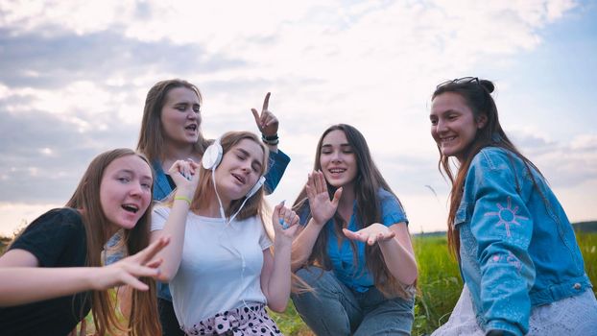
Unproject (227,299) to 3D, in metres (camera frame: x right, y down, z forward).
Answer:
(-0.38, 0.71, 3.53)

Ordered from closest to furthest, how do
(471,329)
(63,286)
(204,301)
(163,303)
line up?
(63,286)
(471,329)
(204,301)
(163,303)

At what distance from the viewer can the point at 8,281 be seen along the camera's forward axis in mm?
2539

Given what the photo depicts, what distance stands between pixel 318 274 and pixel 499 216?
69.1 inches

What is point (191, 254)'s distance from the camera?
3510 millimetres

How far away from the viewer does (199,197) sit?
148 inches

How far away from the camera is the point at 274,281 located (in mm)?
3764

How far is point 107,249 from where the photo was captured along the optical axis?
3.64m

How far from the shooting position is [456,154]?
11.0 feet

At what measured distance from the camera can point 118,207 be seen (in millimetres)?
3271

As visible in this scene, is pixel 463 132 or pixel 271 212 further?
pixel 271 212

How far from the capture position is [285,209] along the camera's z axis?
384cm

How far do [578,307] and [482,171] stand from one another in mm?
698

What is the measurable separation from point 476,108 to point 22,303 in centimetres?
231

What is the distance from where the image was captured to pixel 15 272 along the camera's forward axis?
8.38 feet

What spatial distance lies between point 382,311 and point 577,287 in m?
1.59

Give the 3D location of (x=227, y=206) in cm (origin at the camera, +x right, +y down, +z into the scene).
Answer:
(-42, 23, 385)

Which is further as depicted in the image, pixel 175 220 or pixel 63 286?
pixel 175 220

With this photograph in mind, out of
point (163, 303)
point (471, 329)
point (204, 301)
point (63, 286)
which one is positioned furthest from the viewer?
point (163, 303)

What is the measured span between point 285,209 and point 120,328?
1128 mm

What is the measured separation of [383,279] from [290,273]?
722 mm

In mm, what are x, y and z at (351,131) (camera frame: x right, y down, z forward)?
(366, -254, 4469)
